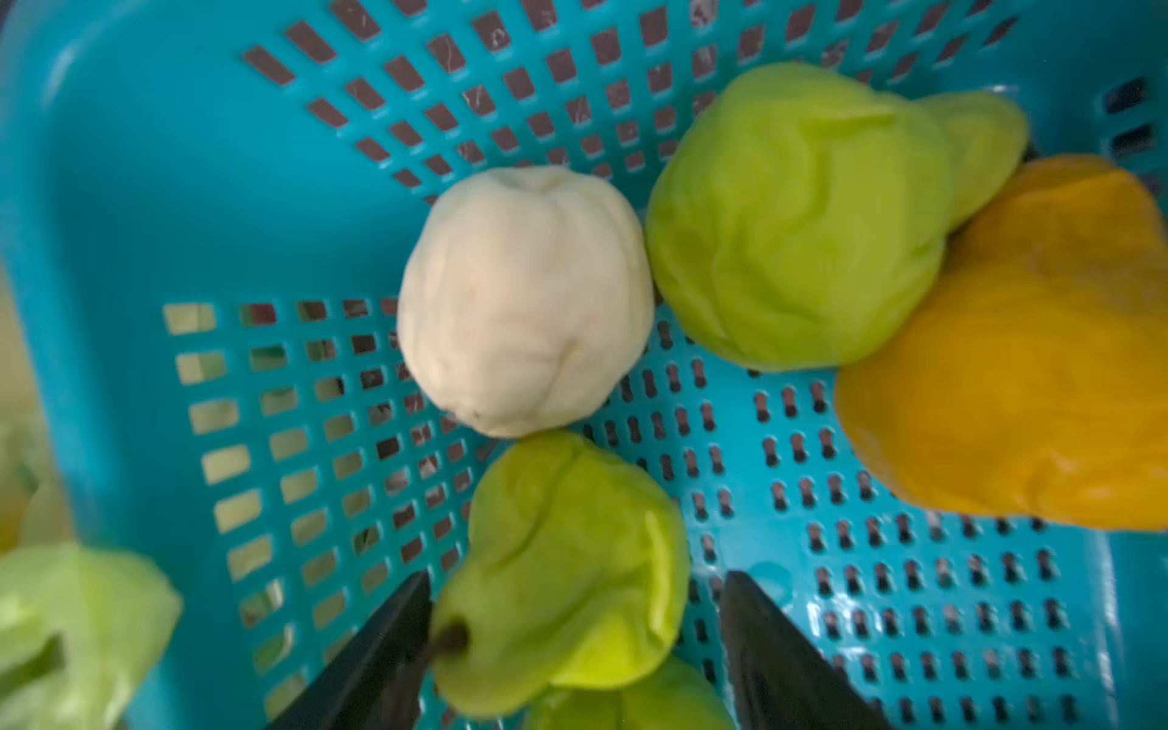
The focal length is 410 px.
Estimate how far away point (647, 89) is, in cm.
10.4
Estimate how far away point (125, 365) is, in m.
0.083
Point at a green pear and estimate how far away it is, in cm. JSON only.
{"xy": [561, 543], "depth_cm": 9.9}
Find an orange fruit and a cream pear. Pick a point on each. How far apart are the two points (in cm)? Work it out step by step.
Orange fruit: at (1024, 353), depth ≈ 7.7 cm
Cream pear: at (524, 303), depth ≈ 9.0 cm
Gap in the image plane ≈ 9.6 cm
Depth gap = 9.0 − 7.7 = 1.3 cm
Straight-line distance = √(gap in the image plane² + depth gap²) = √(9.6² + 1.3²) = 9.7 cm
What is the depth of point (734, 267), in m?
0.089
